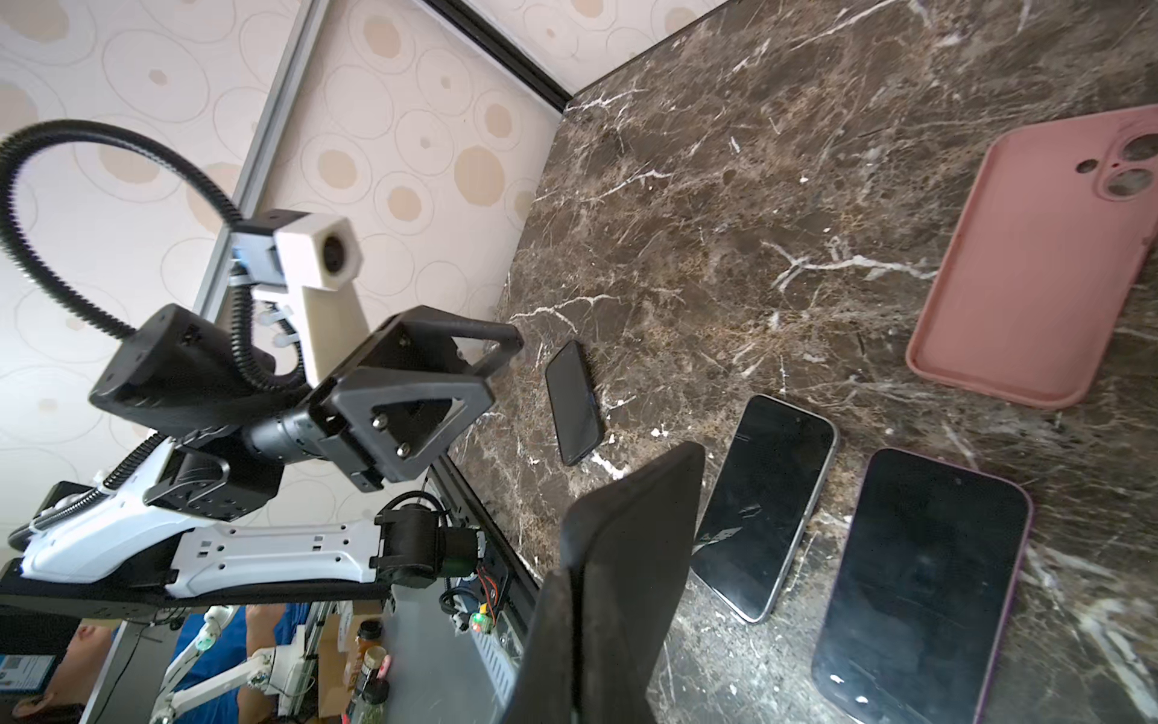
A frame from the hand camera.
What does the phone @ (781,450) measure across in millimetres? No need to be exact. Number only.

69

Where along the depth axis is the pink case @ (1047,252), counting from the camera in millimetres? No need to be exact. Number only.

222

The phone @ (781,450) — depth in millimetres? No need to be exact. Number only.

299

